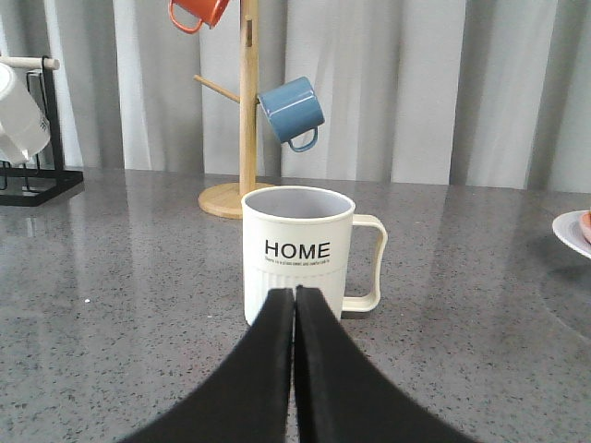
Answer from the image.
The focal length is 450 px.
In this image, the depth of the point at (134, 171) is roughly 77 cm.
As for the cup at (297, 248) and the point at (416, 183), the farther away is the point at (416, 183).
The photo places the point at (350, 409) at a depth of 6 cm.
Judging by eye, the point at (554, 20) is 67 cm from the camera.
